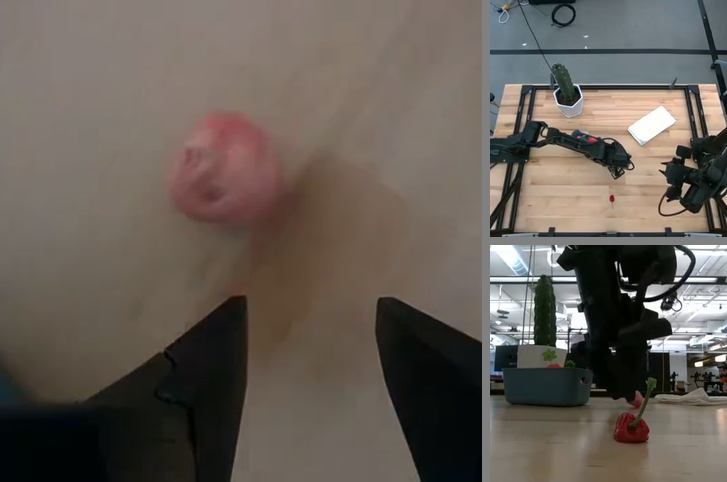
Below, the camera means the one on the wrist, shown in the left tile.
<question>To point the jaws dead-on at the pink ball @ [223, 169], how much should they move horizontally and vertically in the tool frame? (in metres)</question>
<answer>left: 0.022, up: 0.036</answer>
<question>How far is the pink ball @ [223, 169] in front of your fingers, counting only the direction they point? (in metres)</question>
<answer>0.009</answer>
